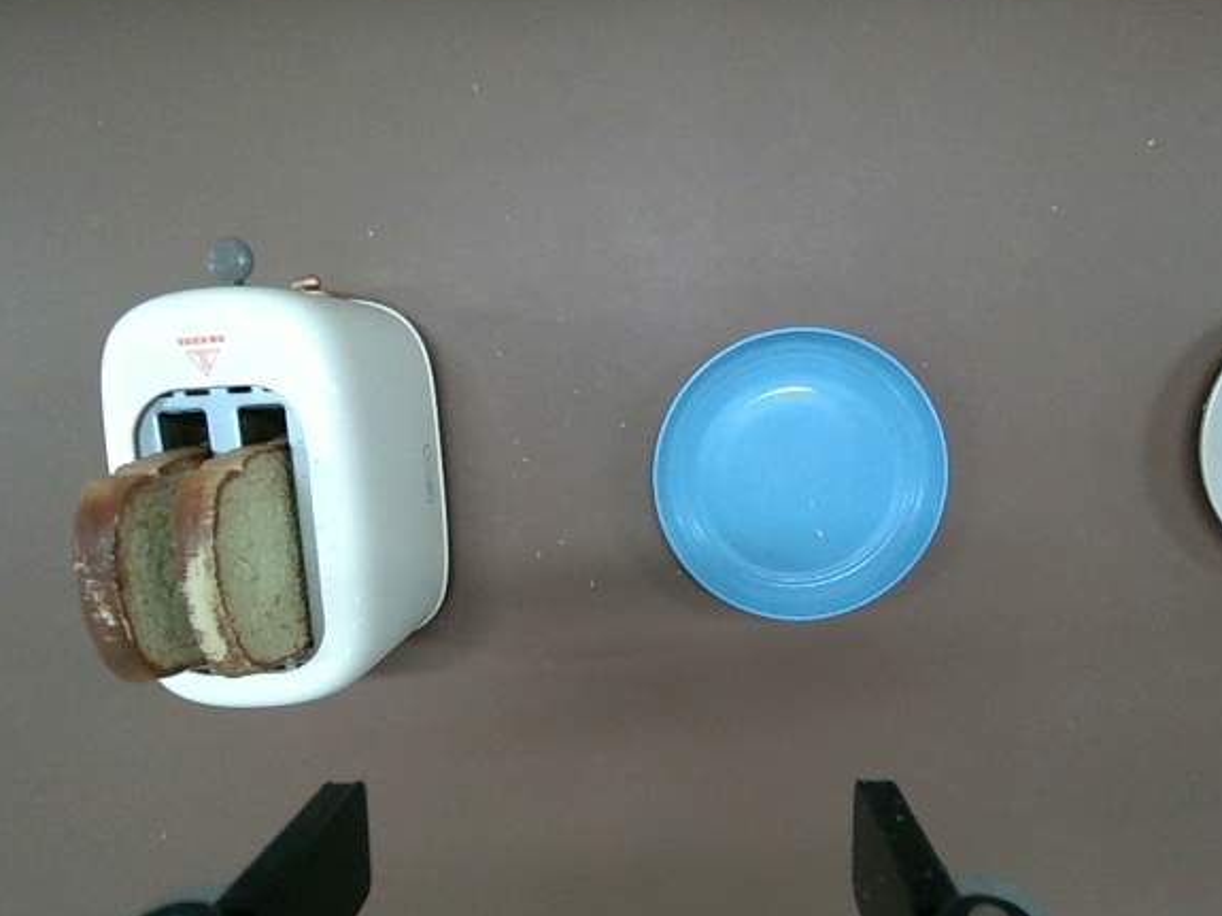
- Moving the white toaster which way, right or left, would make it less off-centre in the picture?
- right
- To make the centring error on the white toaster worse, should the camera be rotated left or right?
- right
